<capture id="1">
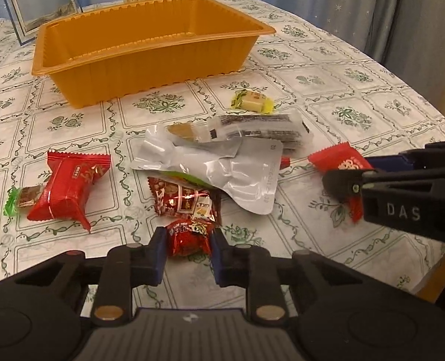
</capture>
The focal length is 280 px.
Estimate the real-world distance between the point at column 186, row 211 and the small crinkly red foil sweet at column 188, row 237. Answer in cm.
~2.4 cm
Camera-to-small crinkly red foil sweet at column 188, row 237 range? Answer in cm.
Its depth is about 15.4 cm.
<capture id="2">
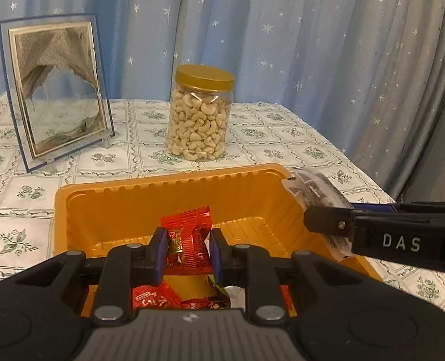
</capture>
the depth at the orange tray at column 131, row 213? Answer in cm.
It's about 27.8 cm away.
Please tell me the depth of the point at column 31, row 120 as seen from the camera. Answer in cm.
The depth is 30.3 cm.
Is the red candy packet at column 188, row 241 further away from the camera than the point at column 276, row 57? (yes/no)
no
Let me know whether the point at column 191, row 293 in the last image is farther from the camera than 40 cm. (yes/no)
no
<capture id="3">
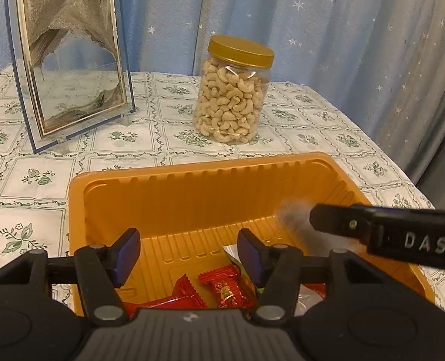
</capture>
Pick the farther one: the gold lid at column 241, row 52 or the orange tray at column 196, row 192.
The gold lid is farther.
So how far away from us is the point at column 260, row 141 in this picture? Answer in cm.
It's 41.8 cm away.
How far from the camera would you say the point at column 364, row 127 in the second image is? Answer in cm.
That's 111.1 cm.
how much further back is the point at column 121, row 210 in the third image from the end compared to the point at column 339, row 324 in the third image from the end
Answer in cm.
The gap is 12.8 cm.
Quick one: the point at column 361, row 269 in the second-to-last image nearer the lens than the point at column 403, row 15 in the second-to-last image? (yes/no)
yes
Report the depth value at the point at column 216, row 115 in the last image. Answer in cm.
Approximately 37.3 cm.
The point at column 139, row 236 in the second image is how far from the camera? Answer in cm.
About 29.3 cm.
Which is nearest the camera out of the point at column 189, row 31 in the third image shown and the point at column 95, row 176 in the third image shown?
The point at column 95, row 176 in the third image shown.
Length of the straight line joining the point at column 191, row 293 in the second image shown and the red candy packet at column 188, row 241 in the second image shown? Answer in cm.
It's about 12.8 cm.
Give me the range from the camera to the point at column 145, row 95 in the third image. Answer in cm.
Roughly 46.2 cm.
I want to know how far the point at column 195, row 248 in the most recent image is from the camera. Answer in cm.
Somewhere near 25.1 cm.
